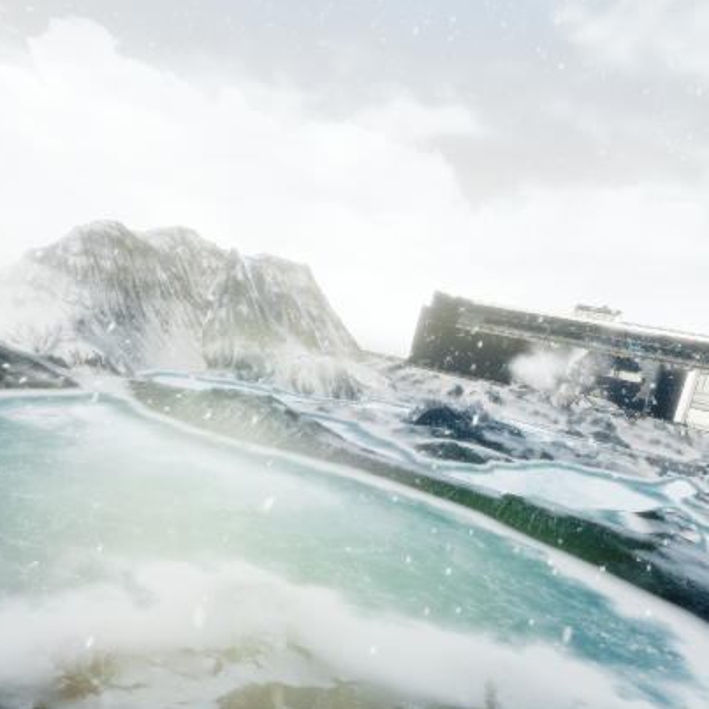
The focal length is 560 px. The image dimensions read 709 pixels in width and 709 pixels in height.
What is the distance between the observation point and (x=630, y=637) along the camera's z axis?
7.87 meters

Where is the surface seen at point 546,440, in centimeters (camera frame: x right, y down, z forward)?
(717, 339, 2272)

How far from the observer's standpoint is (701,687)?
22.8ft

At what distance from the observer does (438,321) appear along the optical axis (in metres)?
35.7

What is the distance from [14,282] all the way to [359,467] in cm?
1470

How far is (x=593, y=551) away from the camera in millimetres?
10016

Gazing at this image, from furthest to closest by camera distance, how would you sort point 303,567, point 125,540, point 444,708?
point 303,567 → point 125,540 → point 444,708

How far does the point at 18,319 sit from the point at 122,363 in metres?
4.32

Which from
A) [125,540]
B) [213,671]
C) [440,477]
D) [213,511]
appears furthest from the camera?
[440,477]

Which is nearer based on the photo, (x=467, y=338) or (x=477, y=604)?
(x=477, y=604)

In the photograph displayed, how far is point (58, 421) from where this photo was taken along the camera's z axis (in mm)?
11517

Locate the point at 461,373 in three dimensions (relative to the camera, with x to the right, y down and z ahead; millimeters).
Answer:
(6085, 1254, 34438)

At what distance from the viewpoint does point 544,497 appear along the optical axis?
14530 millimetres

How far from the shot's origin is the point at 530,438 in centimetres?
2225

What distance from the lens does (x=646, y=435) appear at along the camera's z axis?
89.1ft

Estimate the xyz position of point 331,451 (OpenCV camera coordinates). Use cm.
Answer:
(-57, 222, 1273)

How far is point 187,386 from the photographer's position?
60.8 ft

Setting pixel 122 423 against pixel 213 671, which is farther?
pixel 122 423

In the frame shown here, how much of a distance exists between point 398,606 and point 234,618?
7.88ft

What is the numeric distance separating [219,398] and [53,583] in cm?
812

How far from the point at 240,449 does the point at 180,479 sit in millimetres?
2355

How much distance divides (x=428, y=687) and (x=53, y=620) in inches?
142

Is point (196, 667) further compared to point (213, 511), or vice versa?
point (213, 511)
